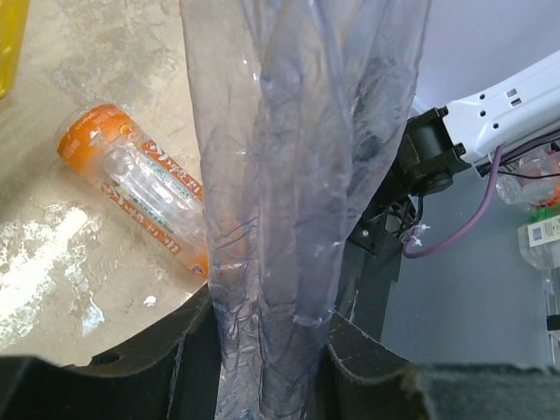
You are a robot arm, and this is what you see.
How far into the scene is the yellow basket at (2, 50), counting from the camera (cm)? Just the number.
25.2
State whether the yellow basket appears left or right of the gripper.
left
How far past the fingertips, in the pointing direction, is the small juice bottle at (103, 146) (cm)? Just the number.
15.4
